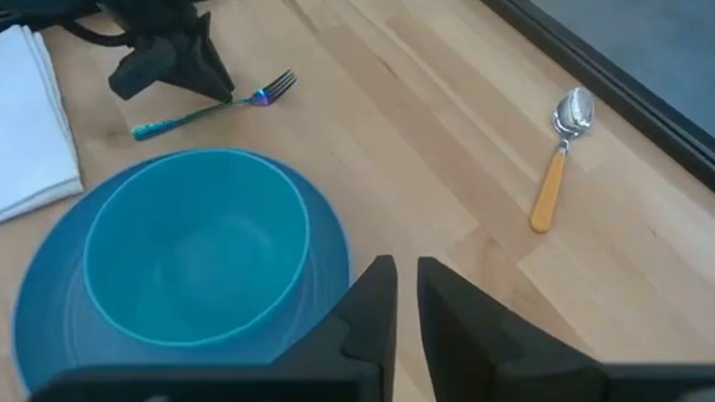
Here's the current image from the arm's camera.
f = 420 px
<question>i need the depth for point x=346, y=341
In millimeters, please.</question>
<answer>62 millimeters</answer>
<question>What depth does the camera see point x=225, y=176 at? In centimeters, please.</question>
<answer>35.0 centimeters</answer>
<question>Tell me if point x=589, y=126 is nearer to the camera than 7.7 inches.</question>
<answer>No</answer>
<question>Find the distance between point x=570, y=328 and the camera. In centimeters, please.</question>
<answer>35.2 centimeters</answer>
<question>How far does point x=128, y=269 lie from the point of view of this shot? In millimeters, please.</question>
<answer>323 millimeters</answer>
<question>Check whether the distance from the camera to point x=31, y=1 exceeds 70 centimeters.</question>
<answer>No</answer>
